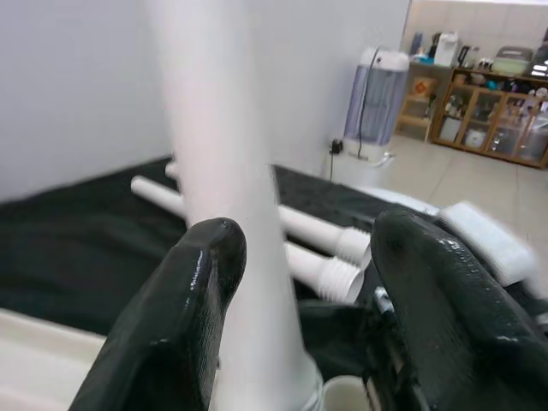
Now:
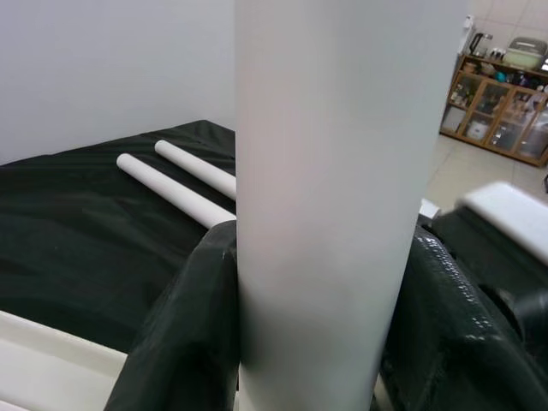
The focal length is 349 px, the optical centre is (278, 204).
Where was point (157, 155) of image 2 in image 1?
[168, 178]
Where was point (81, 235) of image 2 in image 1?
[103, 253]
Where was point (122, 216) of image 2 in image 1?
[139, 234]
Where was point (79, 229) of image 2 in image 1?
[100, 248]
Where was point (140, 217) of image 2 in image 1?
[157, 233]
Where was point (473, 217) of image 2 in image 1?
moved
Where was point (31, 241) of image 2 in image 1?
[57, 262]
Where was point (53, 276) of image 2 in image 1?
[80, 290]
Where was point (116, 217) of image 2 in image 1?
[134, 235]
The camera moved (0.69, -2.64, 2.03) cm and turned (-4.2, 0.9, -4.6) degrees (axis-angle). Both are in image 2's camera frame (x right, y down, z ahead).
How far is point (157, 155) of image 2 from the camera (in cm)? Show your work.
Same point in image 1: (168, 178)
Lens distortion: small
With the camera's turn undone = (168, 178) rotated by (4.2, -0.9, 4.6) degrees = (164, 143)
Shift in y = 143 - 155 = -12 px
Pixels from centre = 143 - 204 = -61 px
Depth = (focal length * move down - pixels from centre * move ahead) / shift = (349 * (-2.64) - (-61) * 2.03) / (-12) = (-921.36 - (-123.83)) / (-12) = -797.53 / (-12) = 66.5 cm
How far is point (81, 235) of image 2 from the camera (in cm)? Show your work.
Same point in image 1: (103, 253)
Lens distortion: small
With the camera's turn undone = (103, 253) rotated by (4.2, -0.9, 4.6) degrees = (95, 213)
Shift in y = 213 - 235 = -22 px
Pixels from centre = 213 - 204 = 9 px
Depth = (focal length * move down - pixels from centre * move ahead) / shift = (349 * (-2.64) - 9 * 2.03) / (-22) = (-921.36 - 18.27) / (-22) = -939.63 / (-22) = 42.7 cm
